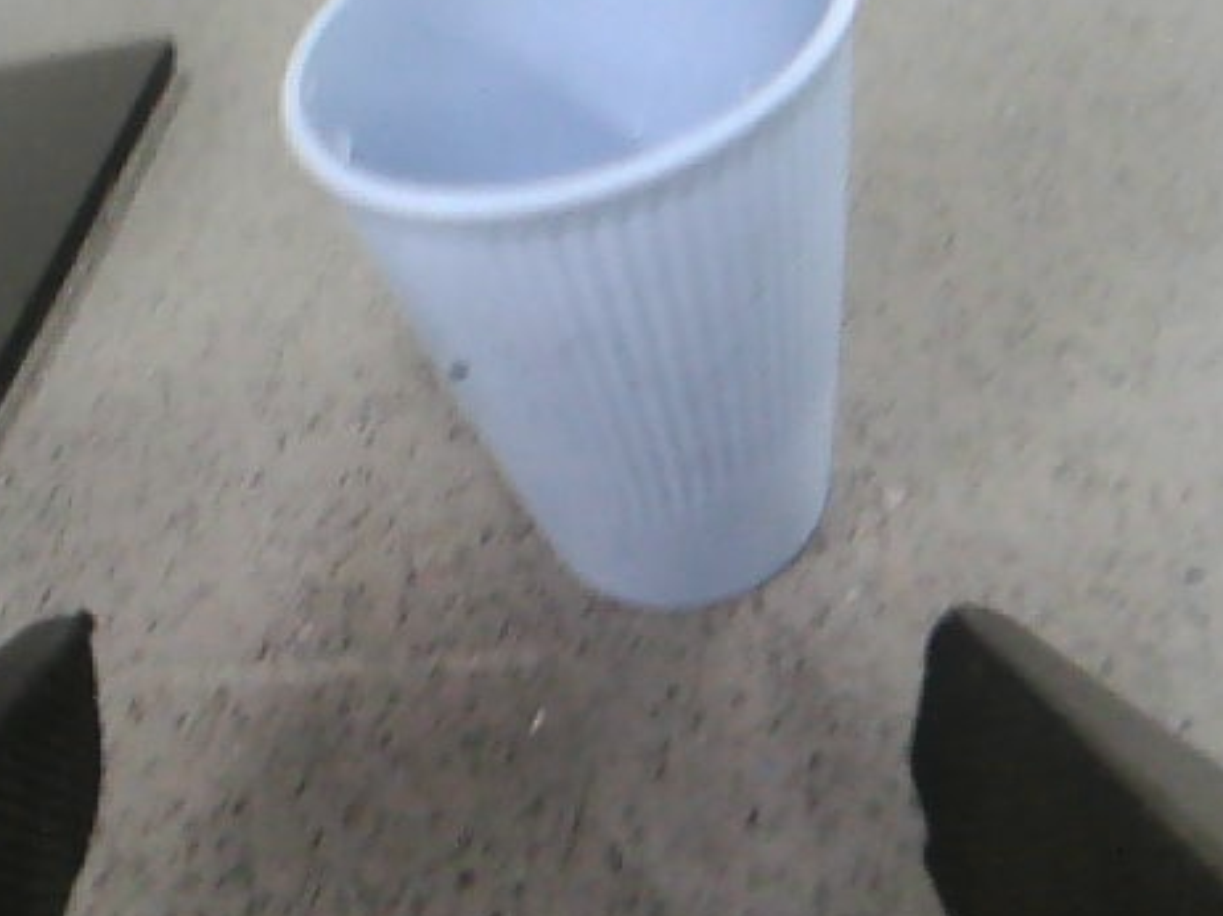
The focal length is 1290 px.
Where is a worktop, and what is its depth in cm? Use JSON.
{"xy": [1099, 144], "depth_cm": 29.5}
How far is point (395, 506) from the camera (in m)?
0.274
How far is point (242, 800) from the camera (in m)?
0.234
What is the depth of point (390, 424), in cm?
29.1
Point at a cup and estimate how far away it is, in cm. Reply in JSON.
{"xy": [596, 223], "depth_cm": 16.0}
